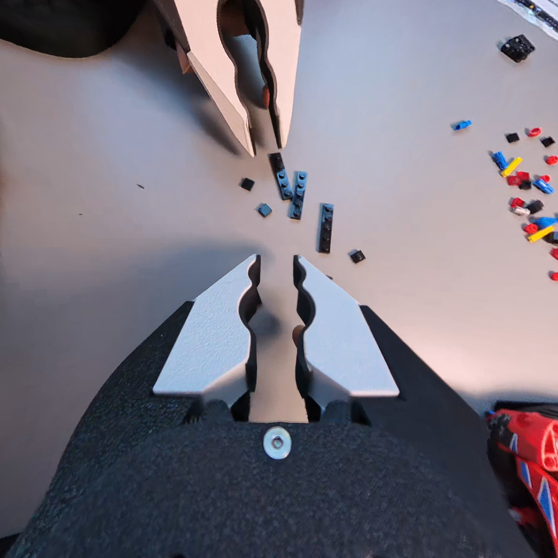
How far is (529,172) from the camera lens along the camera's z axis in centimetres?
20.6

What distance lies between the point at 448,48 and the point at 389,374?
323 mm

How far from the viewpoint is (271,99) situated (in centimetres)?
15.6

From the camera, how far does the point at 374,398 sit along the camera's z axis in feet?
0.204

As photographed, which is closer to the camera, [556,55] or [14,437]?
[14,437]

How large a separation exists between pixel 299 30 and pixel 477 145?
17.9cm

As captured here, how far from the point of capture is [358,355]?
7.3 cm

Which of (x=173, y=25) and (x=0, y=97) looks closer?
(x=173, y=25)

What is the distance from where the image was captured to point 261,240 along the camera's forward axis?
17.7 cm

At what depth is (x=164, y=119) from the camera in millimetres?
189

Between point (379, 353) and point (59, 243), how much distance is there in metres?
0.213

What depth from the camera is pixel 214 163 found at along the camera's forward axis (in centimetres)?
18.6

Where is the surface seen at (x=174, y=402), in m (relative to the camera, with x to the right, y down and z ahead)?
(-0.027, 0.032, 0.061)

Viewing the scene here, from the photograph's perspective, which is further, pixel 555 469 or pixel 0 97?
pixel 0 97

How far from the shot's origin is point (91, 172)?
0.176 m

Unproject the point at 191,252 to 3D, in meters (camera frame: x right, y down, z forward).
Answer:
(-0.064, -0.019, 0.171)
